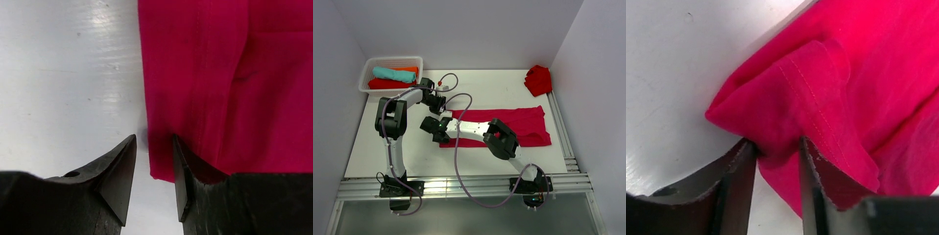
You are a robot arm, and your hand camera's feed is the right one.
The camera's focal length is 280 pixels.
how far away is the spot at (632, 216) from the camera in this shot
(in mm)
39 millimetres
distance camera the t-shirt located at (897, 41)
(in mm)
172 millimetres
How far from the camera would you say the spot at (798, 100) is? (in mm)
142 millimetres
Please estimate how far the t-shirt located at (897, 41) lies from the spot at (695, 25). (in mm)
122 millimetres
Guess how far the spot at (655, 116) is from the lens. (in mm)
123 millimetres
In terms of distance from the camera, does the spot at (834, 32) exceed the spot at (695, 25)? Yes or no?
Yes
